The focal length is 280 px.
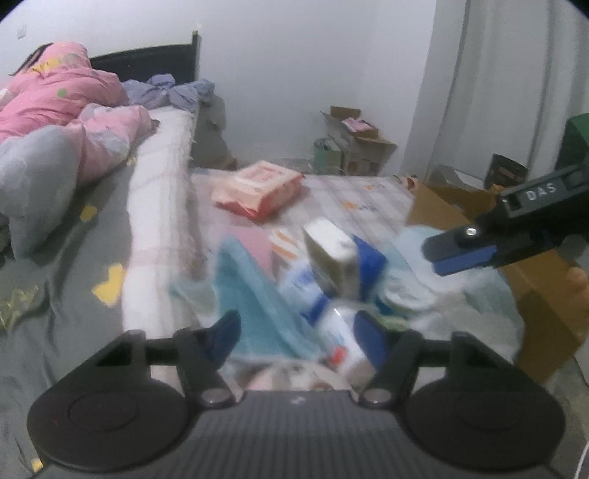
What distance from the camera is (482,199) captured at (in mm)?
525

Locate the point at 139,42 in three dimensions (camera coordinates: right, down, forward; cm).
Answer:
(-102.7, -134.6, 116.4)

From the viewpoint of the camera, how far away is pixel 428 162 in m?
1.698

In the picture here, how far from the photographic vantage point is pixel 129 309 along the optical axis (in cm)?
21.8

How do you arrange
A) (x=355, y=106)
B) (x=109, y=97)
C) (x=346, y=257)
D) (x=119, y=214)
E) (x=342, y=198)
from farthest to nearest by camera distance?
(x=355, y=106)
(x=109, y=97)
(x=342, y=198)
(x=119, y=214)
(x=346, y=257)

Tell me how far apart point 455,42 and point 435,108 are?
0.509m

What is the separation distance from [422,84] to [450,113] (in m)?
0.304

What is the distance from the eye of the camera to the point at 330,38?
1484 millimetres

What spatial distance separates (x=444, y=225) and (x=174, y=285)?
1.279ft

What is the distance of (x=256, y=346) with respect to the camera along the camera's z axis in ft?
0.742

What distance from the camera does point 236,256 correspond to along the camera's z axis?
0.812ft

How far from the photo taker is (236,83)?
1.547 meters

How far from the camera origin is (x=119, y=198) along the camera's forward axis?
1.346ft

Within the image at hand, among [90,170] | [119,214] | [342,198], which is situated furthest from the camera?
[342,198]

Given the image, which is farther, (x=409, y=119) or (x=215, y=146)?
(x=215, y=146)

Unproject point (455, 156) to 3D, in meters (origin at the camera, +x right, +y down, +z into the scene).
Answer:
(1.013, -0.609, 1.494)

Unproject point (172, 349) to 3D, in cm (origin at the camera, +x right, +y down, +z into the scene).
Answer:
(-4.4, 3.4, 8.4)

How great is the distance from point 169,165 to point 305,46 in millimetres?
1593

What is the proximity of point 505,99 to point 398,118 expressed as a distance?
2.415ft

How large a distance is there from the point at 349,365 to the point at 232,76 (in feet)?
6.089

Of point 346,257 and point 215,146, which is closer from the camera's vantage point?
point 346,257

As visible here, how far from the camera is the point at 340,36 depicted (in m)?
1.483
